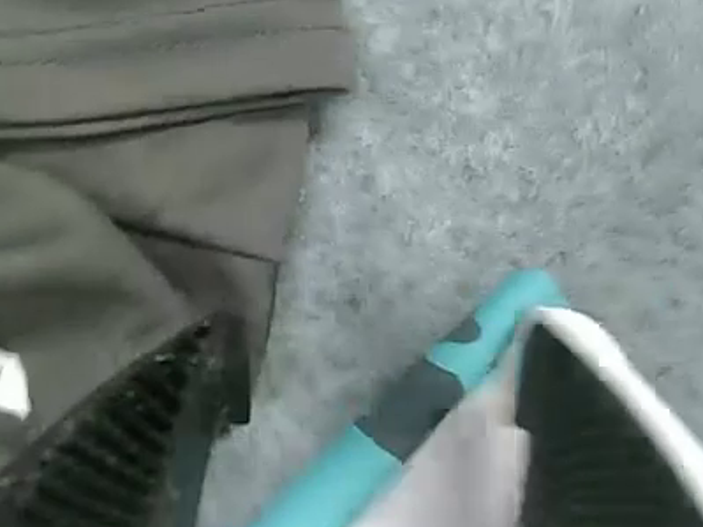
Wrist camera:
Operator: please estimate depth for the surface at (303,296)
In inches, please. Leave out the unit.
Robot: 6.8
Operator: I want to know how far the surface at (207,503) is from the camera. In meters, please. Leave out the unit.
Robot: 0.175
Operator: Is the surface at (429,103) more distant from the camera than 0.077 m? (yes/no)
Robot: yes
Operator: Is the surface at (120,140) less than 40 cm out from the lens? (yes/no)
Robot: yes
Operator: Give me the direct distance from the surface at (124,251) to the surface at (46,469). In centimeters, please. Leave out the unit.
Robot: 5.6
